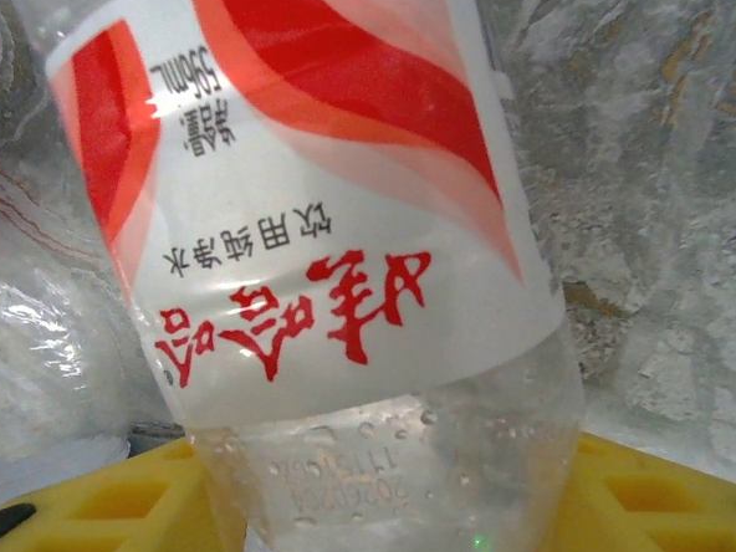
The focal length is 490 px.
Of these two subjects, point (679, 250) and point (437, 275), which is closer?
point (437, 275)

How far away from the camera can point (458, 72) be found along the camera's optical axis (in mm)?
61

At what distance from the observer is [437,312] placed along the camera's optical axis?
0.061 metres

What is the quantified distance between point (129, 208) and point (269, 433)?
3.5 centimetres

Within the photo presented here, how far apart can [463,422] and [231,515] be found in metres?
0.040

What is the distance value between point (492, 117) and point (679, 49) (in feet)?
0.189

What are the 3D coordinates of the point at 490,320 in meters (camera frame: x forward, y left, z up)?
(0.063, -0.016, -0.006)

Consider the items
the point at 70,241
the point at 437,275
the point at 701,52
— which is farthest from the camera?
the point at 70,241

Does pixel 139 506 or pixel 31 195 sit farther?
pixel 31 195

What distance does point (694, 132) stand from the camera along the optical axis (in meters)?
0.094

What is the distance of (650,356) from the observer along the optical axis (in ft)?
0.341

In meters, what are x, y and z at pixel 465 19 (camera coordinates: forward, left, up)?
(0.062, -0.013, 0.033)

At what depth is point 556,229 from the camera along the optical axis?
105 mm

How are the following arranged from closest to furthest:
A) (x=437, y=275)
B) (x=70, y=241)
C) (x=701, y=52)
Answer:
(x=437, y=275)
(x=701, y=52)
(x=70, y=241)

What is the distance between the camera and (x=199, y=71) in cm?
5.9

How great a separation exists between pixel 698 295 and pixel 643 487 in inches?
1.93

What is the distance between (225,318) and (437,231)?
1.13 inches

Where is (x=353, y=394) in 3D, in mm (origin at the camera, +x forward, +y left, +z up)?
(61, 2, -15)

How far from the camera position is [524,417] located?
6.6 centimetres

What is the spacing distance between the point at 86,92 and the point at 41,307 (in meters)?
0.115

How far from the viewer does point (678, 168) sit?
3.76 inches

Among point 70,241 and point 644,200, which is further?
point 70,241

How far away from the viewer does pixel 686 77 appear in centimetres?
9.2
